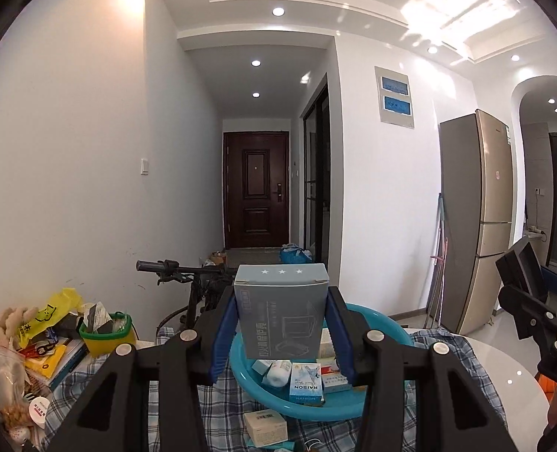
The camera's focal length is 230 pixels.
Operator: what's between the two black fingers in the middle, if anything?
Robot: there's a plain grey box-shaped object between them.
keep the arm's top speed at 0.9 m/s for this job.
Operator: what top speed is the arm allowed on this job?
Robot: the arm's top speed is 0.9 m/s.
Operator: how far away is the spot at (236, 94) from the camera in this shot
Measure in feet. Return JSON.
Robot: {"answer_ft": 9.1}
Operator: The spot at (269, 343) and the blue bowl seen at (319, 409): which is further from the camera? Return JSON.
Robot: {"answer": "blue bowl seen at (319, 409)"}
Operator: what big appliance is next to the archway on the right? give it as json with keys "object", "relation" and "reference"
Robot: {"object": "fridge", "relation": "next to", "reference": "archway"}
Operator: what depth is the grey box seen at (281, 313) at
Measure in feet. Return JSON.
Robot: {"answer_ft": 0.4}
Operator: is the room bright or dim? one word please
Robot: bright
